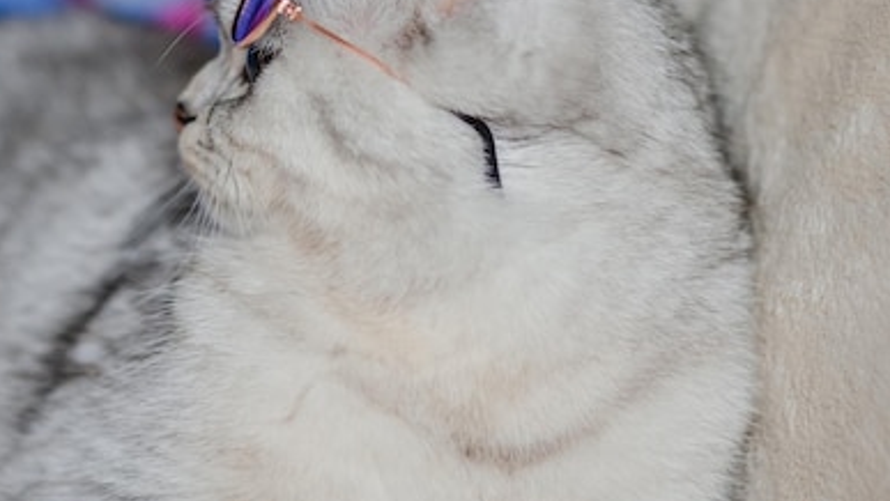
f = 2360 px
How long would a straight line from the sunglasses temple arm at (339, 40) to the round sunglasses at (281, 5) be, in cm? Format: JSON
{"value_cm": 1.7}
distance camera the sunglasses temple arm
Report lengths in cm. Format: JSON
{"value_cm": 52.0}
How far into the scene is the round sunglasses at (281, 5), counting from the camera, in cm? Format: JSON
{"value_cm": 52.8}
The spot at pixel (601, 359) or the spot at pixel (37, 357), which one's closer? Format: JSON
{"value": "spot at pixel (601, 359)"}
Depth estimate for the spot at pixel (566, 373), please. Report lengths in cm. Format: JSON
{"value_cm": 51.6}
what's the real distance the spot at pixel (37, 357) to the spot at pixel (313, 265)
Report lengths in cm. Format: JSON
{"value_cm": 11.0}
Camera distance of the spot at pixel (313, 265), in cm? Format: JSON
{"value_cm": 53.0}
Roughly how far is the spot at pixel (601, 359) from the spot at pixel (566, 373) in the actual scene, in cm? Format: JSON
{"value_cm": 0.8}
